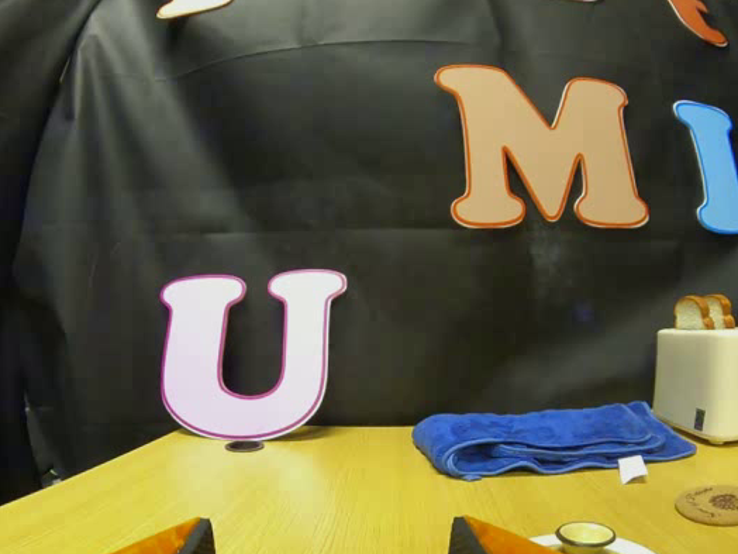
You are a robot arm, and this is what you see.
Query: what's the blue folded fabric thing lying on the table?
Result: a towel
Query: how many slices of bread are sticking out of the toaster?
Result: two
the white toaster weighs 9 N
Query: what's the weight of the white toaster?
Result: The white toaster weighs 9 N.
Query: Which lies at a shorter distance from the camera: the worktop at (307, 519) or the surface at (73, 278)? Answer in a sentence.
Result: The worktop at (307, 519) is closer.
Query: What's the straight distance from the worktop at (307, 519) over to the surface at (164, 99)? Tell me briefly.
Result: Around 89.7 cm.
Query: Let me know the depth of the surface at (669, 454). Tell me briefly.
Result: Somewhere near 44.8 cm.
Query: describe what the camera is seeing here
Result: A light wooden table with a folded blue cloth, a white toaster holding bread and a few small items, in front of a black backdrop with big colourful letters on it.
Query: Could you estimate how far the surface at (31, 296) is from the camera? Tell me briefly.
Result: About 66.4 cm from the camera.
